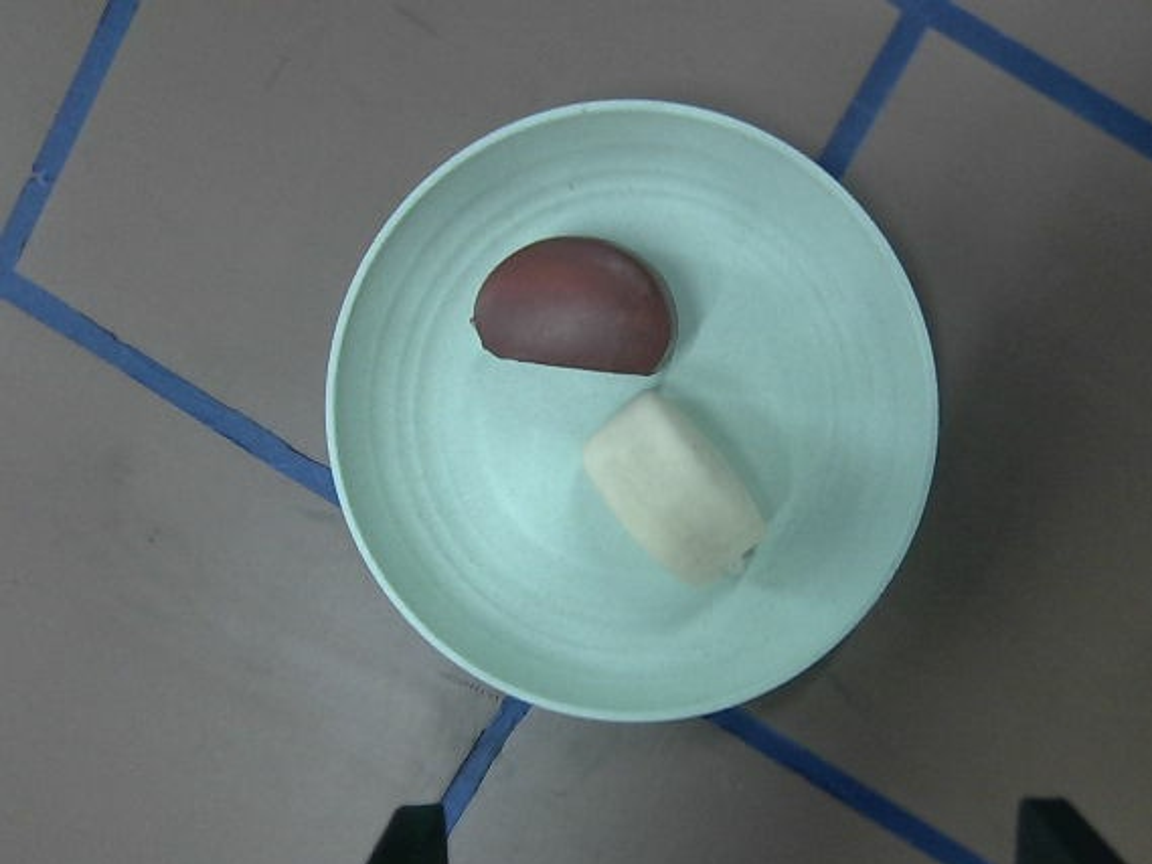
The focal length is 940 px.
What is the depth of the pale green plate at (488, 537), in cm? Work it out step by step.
Actual span ≈ 20.0 cm
Edge pixels: (632, 102), (632, 719)
Span in the image = 719 − 102 = 617 px
Distance = focal length × actual span / span in the image = 940 × 20.0 / 617 = 30.5 cm
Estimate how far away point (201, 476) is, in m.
0.342
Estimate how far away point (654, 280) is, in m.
0.287
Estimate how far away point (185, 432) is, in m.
0.340
